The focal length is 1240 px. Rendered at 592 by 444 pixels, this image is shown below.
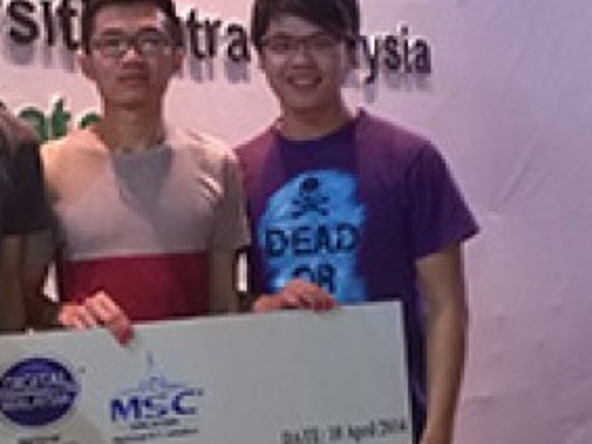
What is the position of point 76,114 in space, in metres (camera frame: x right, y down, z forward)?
(-0.43, -0.21, 2.42)

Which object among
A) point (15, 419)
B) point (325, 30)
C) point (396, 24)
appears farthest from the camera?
point (396, 24)

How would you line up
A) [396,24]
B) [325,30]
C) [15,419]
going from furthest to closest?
1. [396,24]
2. [325,30]
3. [15,419]

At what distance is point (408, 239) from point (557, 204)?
153cm

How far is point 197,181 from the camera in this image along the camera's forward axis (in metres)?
2.02

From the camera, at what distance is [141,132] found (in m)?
1.98

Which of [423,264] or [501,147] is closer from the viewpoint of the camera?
[423,264]

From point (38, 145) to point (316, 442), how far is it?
636mm

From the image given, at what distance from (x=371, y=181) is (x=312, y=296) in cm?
31

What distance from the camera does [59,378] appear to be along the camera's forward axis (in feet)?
5.77

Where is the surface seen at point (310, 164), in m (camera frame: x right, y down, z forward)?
(0.02, -0.10, 2.19)

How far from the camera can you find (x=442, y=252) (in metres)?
2.27

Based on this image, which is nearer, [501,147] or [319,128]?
[319,128]

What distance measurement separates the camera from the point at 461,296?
230 cm

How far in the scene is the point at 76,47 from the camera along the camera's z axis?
242 centimetres

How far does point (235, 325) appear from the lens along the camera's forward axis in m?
1.91

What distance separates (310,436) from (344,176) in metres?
0.48

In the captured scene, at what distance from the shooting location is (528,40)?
3.60m

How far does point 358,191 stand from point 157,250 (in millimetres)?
417

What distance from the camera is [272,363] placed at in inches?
76.5

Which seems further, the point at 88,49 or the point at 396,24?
the point at 396,24

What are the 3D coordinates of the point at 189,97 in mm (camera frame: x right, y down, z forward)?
(-228, -268, 2662)

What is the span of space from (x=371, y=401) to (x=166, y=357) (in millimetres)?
368
